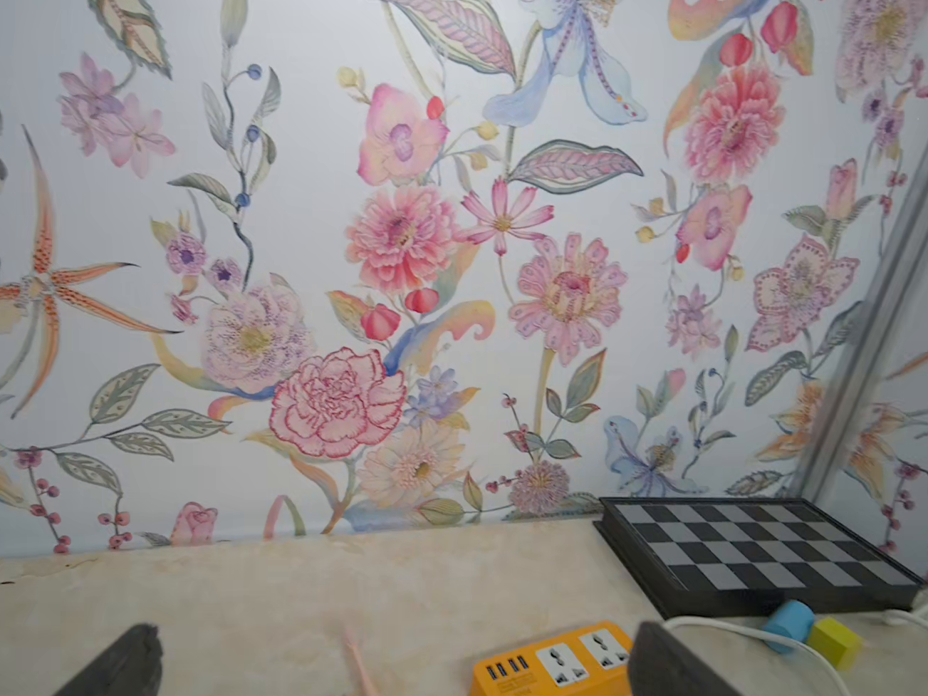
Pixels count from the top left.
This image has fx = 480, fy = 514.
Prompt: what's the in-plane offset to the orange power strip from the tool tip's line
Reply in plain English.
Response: Slide 120 mm right and 296 mm down.

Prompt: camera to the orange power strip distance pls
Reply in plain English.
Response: Close to 392 mm.

